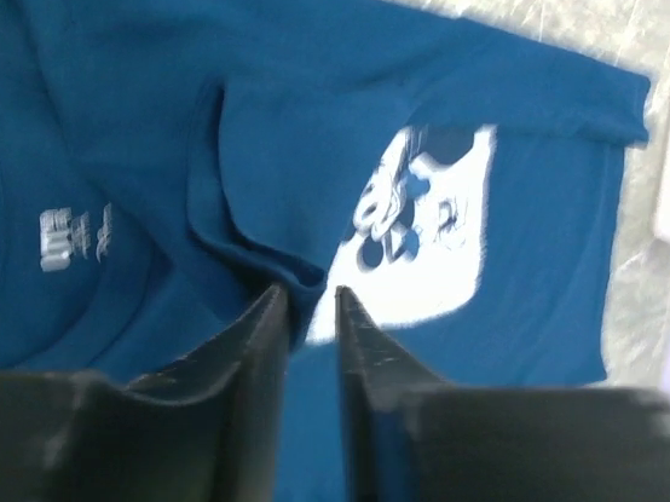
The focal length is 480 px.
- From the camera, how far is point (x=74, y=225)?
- 20.4 centimetres.
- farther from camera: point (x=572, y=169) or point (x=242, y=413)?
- Point (x=572, y=169).
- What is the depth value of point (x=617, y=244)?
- 56.6 centimetres.
